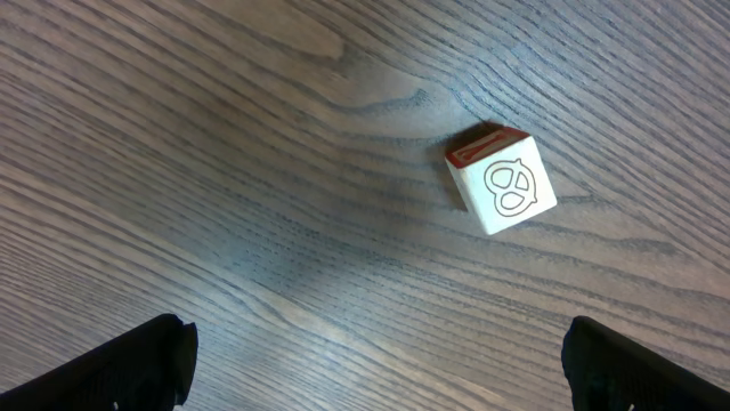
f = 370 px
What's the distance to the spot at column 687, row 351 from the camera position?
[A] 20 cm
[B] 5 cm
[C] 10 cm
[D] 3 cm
A
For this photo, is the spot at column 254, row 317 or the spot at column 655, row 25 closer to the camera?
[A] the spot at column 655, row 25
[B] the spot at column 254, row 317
A
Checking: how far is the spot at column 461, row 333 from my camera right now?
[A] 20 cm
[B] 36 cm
A
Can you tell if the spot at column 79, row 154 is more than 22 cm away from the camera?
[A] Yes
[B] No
B
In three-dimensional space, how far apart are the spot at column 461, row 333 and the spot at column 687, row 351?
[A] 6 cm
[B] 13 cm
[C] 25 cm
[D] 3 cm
B
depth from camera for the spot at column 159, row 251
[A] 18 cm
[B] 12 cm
A
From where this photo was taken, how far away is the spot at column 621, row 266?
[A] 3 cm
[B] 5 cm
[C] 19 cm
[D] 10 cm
C
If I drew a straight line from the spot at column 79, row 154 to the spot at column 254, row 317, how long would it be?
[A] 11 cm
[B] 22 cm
A
